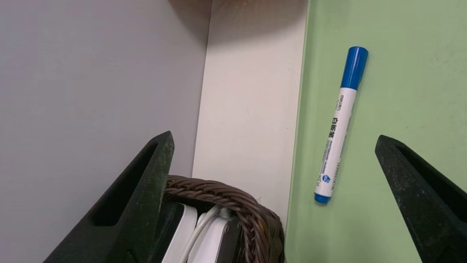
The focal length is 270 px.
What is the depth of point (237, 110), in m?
0.344
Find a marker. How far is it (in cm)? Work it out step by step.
Pixel: (341, 125)
Edges: (322, 204), (359, 46)
Apparent size = sqrt((359 - 322)**2 + (204 - 46)**2) = 162 px
Physical size ~ 14.4 cm
Depth = focal length * physical size / apparent size = 270 * 14.4 / 162 = 24.0 cm
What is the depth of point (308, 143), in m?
0.274
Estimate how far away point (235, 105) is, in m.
0.347
